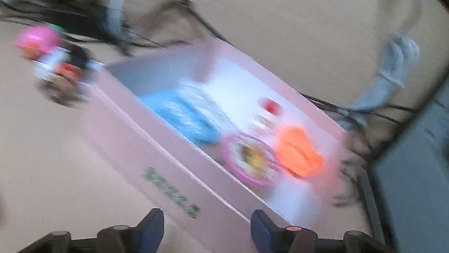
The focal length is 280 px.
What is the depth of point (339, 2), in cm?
30.6
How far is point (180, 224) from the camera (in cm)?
20.3
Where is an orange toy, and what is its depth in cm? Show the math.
Position in the image: (297, 155)
Opposite edges: (280, 128), (311, 175)
Size in pixels = sqrt((311 - 280)**2 + (175 - 128)**2) = 56 px
Actual size ~ 6.6 cm
Distance = focal length * actual size / size in pixels = 280 * 6.6 / 56 = 33.0 cm
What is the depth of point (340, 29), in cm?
32.7
